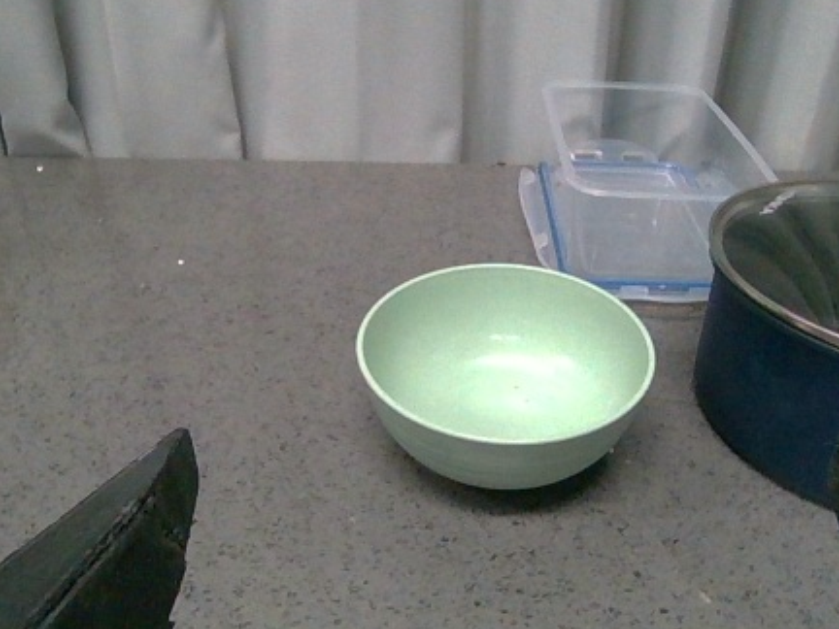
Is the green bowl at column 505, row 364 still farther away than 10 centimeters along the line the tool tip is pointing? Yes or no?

Yes.

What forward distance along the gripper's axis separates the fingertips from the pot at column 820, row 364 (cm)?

18.3 centimeters.

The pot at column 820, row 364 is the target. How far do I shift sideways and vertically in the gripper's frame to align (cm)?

Right by 15.2 centimeters / down by 12.2 centimeters.

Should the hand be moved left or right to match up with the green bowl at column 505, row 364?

Right.

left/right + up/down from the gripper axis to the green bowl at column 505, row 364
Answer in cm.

Right by 3.0 centimeters / down by 18.3 centimeters.

